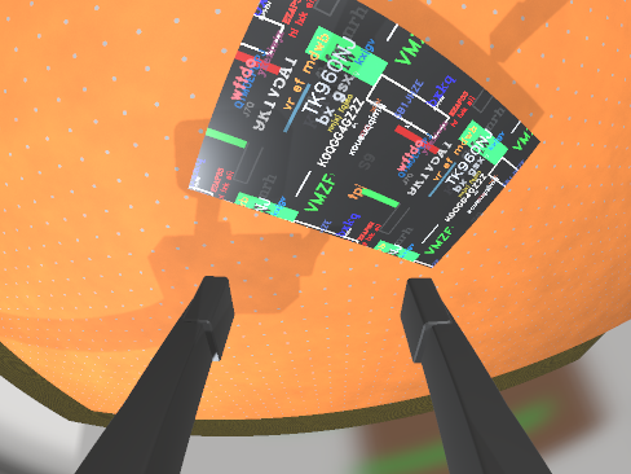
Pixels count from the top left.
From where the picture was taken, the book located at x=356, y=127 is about 0.152 m away.
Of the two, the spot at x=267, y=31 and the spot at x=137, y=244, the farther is the spot at x=137, y=244.
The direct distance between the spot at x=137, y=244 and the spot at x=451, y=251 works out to 0.254 m.
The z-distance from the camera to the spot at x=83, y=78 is 0.131 m.
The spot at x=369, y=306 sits 0.294 m from the camera.
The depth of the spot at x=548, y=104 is 0.168 m.
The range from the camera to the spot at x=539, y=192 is 0.221 m.
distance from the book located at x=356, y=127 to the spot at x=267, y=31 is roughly 0.064 m
